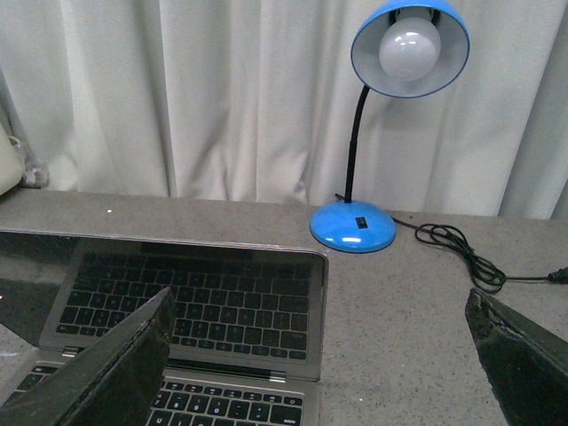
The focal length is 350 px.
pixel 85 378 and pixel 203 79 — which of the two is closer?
pixel 85 378

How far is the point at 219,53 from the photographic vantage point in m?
0.572

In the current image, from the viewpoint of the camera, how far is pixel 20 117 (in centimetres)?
70.2

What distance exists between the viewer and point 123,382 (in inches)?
2.91

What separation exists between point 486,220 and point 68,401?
0.689 meters

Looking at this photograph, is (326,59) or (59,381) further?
(326,59)

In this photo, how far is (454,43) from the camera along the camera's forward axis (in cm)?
36.0

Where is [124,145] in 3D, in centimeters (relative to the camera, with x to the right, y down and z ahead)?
(-29.5, -13.3, 64.9)

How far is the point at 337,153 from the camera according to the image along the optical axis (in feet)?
2.040

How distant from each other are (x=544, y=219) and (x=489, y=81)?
0.274m

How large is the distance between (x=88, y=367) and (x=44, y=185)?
2.858 ft

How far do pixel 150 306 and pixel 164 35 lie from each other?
55.6 cm

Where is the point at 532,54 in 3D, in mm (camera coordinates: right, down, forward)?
(357, -235, 504)

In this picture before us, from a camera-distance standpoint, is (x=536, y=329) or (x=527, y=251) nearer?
(x=536, y=329)

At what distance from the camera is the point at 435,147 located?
1.974 feet

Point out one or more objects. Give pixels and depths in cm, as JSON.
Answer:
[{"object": "blue lamp", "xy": [390, 53], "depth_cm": 36.6}]

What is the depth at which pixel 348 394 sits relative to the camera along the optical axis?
13.62 inches

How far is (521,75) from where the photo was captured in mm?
520
